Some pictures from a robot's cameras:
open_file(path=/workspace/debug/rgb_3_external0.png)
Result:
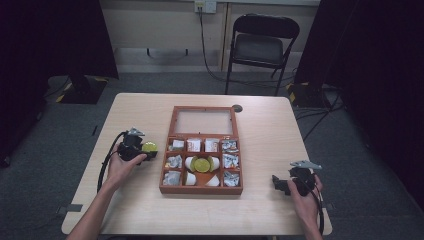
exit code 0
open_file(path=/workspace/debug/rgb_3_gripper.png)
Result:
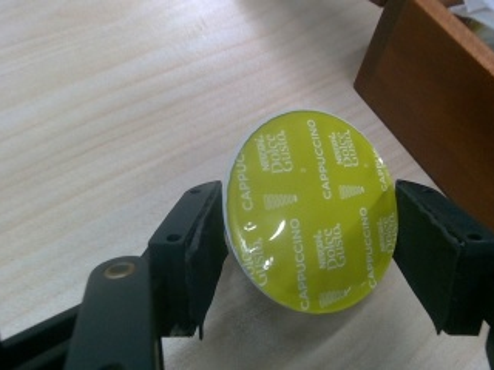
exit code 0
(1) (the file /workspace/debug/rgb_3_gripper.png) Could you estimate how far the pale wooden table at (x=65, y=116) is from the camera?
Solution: 5.5 in
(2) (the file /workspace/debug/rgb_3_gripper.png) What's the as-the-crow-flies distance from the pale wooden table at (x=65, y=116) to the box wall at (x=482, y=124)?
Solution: 6.0 in
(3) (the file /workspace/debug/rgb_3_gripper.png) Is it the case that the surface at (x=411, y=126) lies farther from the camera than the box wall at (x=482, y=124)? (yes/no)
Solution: Yes
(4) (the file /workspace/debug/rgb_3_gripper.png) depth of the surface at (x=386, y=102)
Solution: 5.1 in
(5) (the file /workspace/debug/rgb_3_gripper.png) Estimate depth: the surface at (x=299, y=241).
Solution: 3.2 in
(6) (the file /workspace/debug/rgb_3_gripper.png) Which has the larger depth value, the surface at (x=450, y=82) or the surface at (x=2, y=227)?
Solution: The surface at (x=2, y=227)
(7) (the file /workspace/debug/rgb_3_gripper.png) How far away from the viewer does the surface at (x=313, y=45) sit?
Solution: 6.1 in
